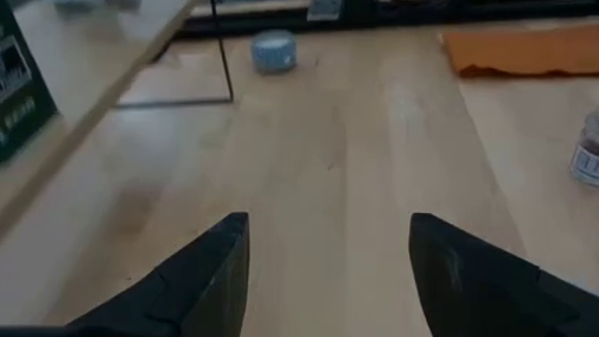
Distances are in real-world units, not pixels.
Pixel x=219, y=18 and pixel x=535, y=291: distance?
=> ~0.784 metres
Pixel x=400, y=190 and pixel x=493, y=96: distance?
=> ~0.199 metres
Pixel x=376, y=294 and pixel x=495, y=181: distance?
=> ~0.161 metres
camera to pixel x=580, y=146 distance pls
=> ~0.382 metres
